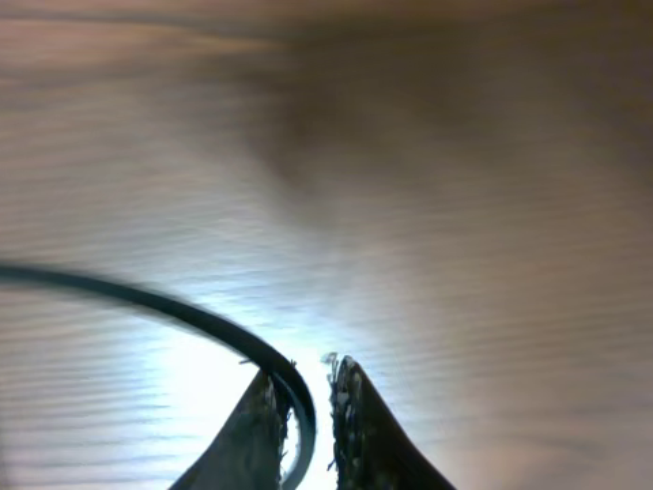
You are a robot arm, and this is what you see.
Operator: Tell me the distance from the viewpoint to the spot at (406, 203). Measure in m.
Robot: 0.168
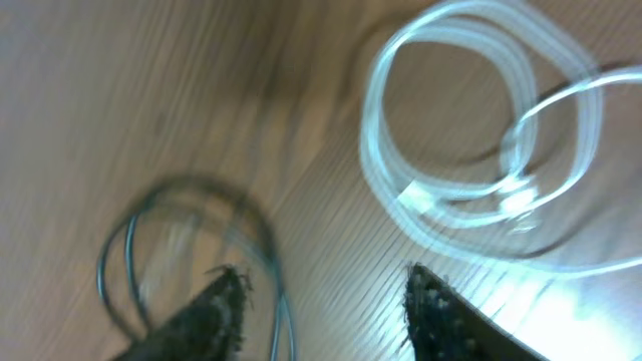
Operator: Tell me the distance from the viewpoint to the spot at (163, 250). Measure in m.
Robot: 0.229
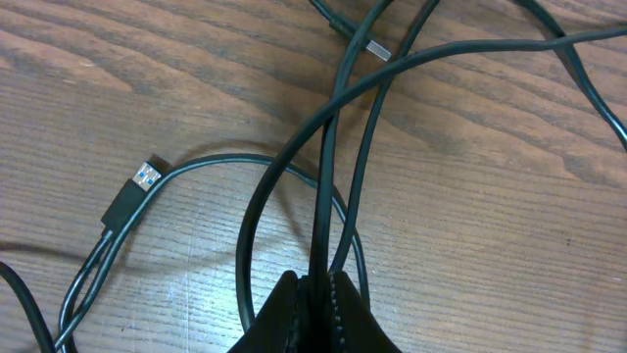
Operator: Tell me the distance from the viewpoint to the spot at (601, 30). Measure in m.
Robot: 0.175
